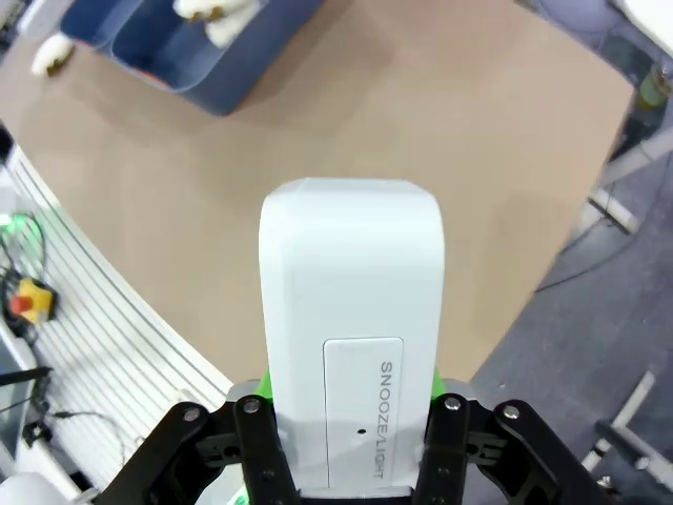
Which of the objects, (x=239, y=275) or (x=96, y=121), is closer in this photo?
(x=239, y=275)

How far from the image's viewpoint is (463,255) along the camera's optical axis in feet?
1.245

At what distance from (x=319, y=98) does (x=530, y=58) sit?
0.261 m

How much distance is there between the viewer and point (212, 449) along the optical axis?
0.097 meters

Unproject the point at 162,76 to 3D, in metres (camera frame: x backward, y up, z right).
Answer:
(-0.458, 0.260, -0.248)

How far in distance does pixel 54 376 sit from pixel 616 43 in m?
1.680

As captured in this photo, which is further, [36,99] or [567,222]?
[36,99]

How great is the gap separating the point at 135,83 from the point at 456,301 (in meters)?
0.534

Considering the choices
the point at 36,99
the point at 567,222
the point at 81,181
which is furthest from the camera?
the point at 36,99

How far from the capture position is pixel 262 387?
0.117 meters

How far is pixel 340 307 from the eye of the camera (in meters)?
0.091

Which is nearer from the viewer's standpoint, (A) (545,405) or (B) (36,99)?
(B) (36,99)

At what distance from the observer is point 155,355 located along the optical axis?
2.007 feet

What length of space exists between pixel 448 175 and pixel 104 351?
0.680m

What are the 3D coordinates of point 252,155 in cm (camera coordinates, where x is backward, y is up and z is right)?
(-42.8, 12.3, -9.9)

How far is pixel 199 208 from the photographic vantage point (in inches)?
17.28

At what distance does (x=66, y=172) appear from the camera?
49.4 cm

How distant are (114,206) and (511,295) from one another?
516 millimetres

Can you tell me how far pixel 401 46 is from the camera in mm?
400

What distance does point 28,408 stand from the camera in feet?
2.085

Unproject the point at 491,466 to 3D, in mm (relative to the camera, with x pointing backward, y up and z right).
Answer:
(-98, -63, 47)

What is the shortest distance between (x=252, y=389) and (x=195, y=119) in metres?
0.428

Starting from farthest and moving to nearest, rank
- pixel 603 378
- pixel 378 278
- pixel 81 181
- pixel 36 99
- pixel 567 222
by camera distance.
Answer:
pixel 603 378, pixel 36 99, pixel 81 181, pixel 567 222, pixel 378 278
